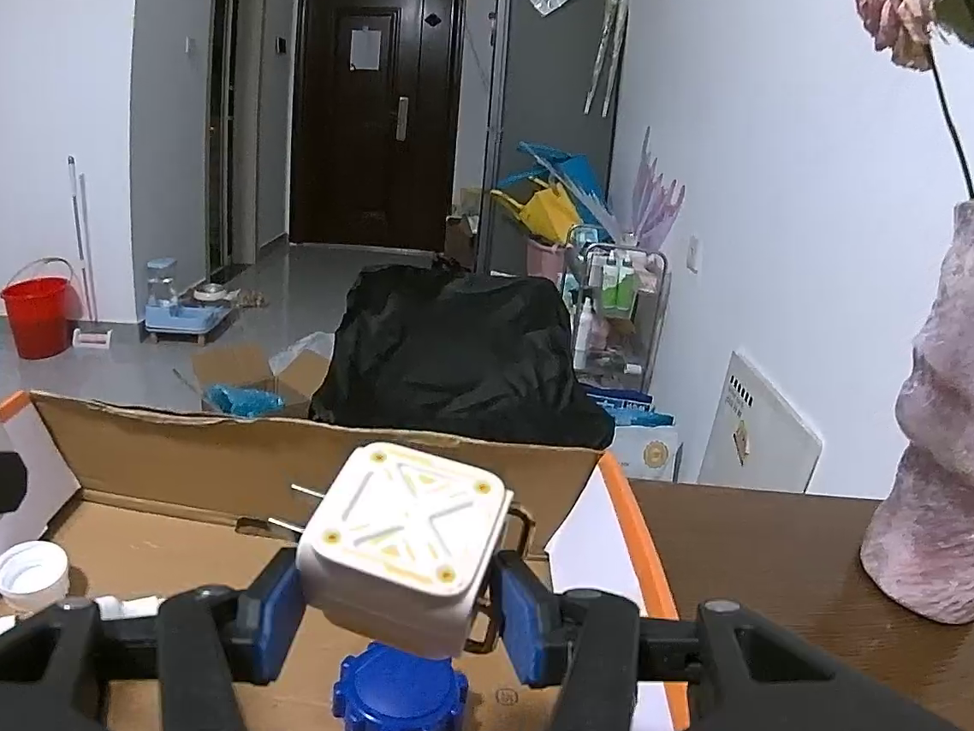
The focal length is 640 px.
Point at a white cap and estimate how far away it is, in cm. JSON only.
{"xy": [32, 571], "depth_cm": 26.8}
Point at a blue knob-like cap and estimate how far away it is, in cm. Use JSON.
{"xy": [398, 691], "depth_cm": 22.7}
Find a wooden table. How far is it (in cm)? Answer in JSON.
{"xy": [783, 567], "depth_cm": 33.1}
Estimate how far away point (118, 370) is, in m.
2.360
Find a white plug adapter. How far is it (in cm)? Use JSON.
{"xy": [406, 549], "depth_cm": 12.8}
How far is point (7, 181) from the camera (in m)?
2.319
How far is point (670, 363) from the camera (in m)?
1.649
